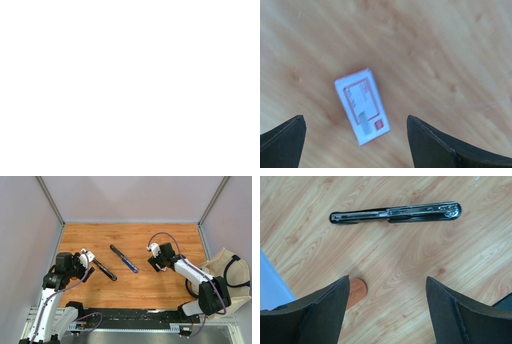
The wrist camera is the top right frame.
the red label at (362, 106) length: 2.9 inches
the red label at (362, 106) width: 1.5 inches
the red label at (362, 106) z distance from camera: 8.2 inches
